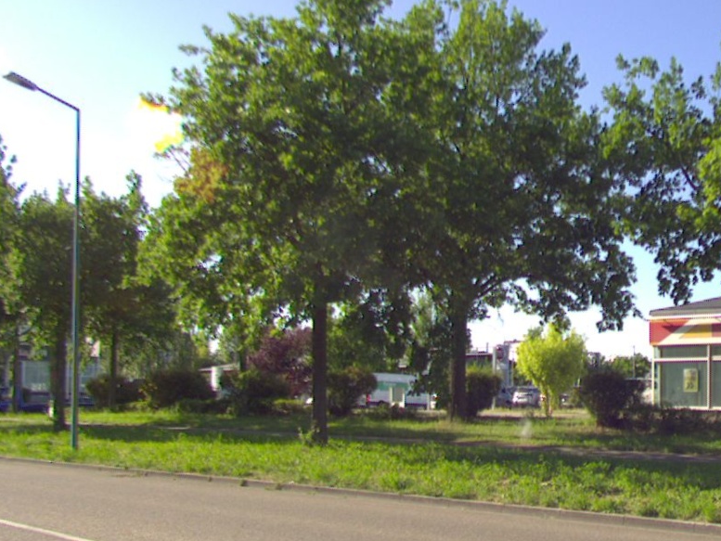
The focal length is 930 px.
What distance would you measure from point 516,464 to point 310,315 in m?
5.33

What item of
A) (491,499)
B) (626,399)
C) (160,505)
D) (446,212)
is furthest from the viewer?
(626,399)

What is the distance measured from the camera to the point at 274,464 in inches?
711

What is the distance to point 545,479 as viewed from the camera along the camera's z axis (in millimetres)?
13902

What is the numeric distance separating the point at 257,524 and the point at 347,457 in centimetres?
736

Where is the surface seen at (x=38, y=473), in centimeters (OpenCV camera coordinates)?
(-652, 416, 2066)

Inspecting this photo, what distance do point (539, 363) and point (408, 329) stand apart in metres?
22.1

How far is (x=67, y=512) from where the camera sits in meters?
13.1

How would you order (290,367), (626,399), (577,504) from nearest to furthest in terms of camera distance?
(577,504) < (626,399) < (290,367)

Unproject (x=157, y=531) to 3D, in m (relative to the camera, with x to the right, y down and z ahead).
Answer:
(-2.26, 2.90, 10.97)

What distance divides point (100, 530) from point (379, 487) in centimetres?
485

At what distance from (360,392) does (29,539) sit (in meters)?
24.5

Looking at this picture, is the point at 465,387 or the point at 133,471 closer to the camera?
the point at 133,471

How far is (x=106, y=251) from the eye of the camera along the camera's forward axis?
1155 inches

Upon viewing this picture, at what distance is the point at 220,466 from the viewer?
18462mm

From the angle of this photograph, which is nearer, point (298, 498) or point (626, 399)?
point (298, 498)

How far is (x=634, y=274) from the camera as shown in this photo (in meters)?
28.0

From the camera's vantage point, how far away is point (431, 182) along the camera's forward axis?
19.9 meters

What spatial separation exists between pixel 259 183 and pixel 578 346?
25.4 m

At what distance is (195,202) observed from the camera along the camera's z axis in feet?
64.4

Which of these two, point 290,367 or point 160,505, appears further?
point 290,367

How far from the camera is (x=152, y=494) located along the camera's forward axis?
15.9m

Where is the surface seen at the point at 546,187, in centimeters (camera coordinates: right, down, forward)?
(495, -217, 2458)
